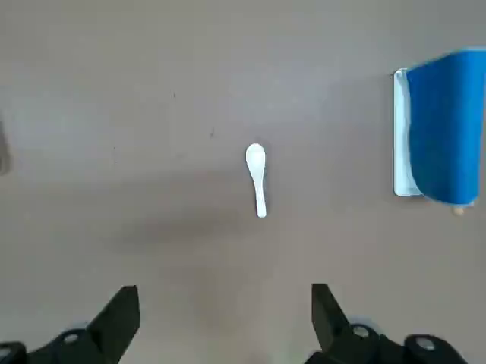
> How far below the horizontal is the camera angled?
80 deg.
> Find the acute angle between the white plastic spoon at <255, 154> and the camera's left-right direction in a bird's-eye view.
88 deg.
